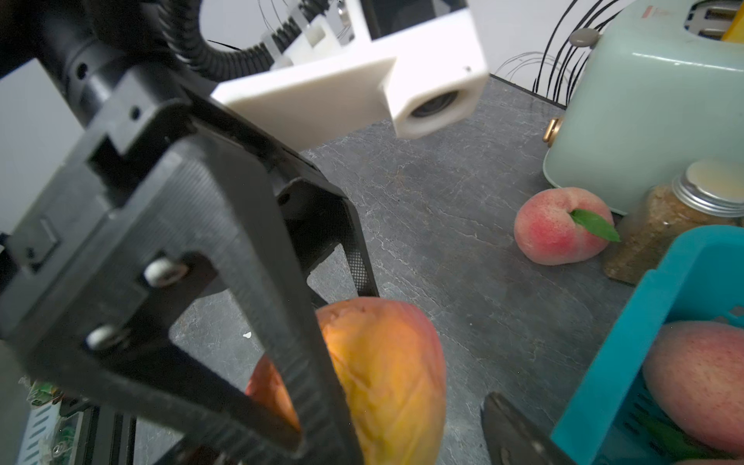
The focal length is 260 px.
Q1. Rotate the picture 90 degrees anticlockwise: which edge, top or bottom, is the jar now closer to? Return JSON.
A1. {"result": "top"}

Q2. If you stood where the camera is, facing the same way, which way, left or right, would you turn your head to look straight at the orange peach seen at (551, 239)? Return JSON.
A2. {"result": "right"}

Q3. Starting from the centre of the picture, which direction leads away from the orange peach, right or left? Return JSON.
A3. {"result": "left"}

